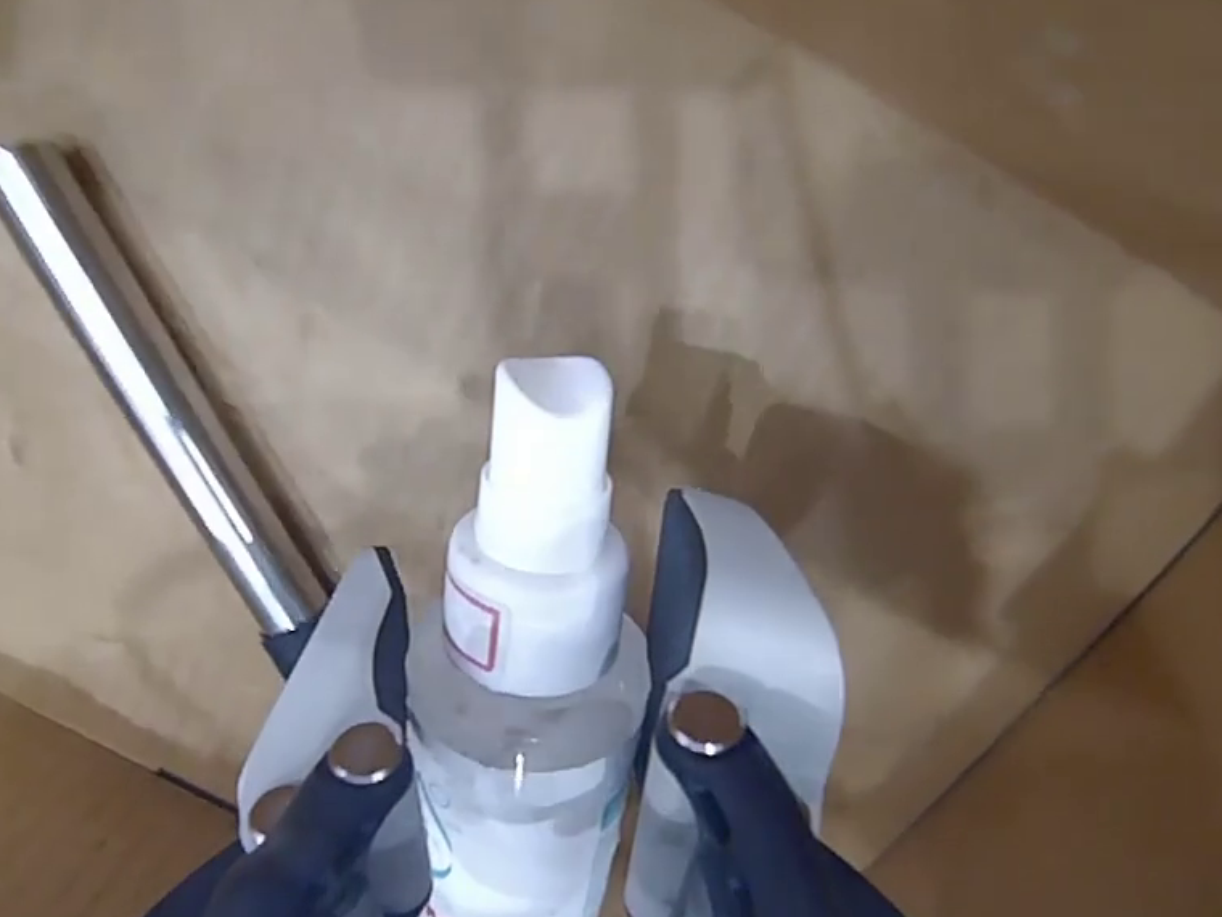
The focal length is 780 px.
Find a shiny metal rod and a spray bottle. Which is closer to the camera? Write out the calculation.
Shiny metal rod: pixel (134, 378), depth: about 15.0 cm
Spray bottle: pixel (526, 703), depth: about 10.4 cm
Depths: 10.4 < 15.0
Closer to the camera: spray bottle
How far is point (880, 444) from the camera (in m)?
0.148
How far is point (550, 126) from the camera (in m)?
0.133
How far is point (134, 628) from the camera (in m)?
0.191
